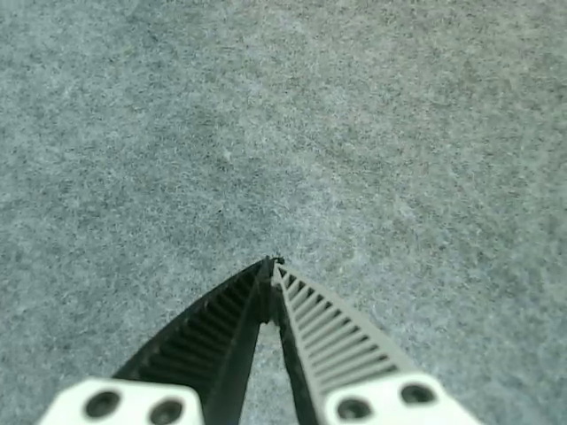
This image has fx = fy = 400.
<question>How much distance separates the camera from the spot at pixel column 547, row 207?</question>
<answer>189 mm.</answer>
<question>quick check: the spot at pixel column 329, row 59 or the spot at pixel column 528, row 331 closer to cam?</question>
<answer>The spot at pixel column 528, row 331.</answer>
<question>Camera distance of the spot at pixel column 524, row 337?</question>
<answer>173 mm.</answer>
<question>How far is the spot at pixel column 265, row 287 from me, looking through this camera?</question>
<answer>120 mm.</answer>
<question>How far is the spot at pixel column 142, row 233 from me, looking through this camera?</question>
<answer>183 mm.</answer>
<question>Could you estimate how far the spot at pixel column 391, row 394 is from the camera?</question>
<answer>73 mm.</answer>
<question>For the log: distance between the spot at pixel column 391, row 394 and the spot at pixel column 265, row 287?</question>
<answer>54 mm.</answer>
